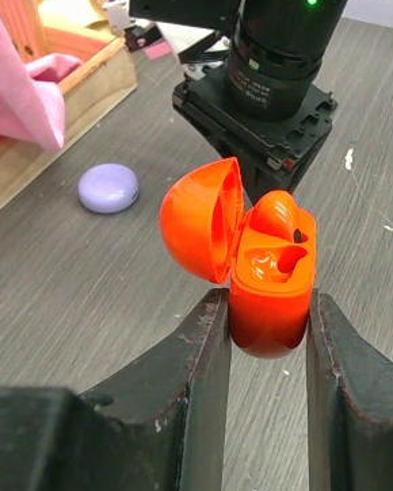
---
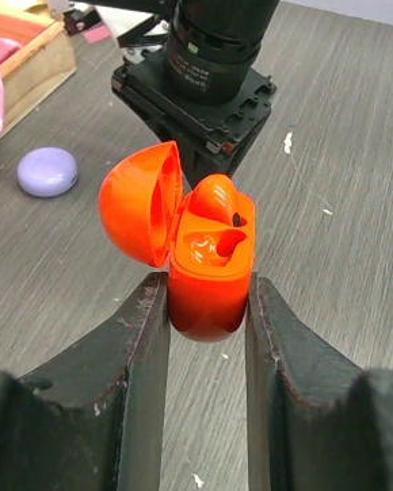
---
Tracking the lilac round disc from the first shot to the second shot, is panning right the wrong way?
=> yes
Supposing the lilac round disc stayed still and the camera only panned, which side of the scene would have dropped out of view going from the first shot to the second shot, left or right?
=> left
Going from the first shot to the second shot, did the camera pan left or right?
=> right
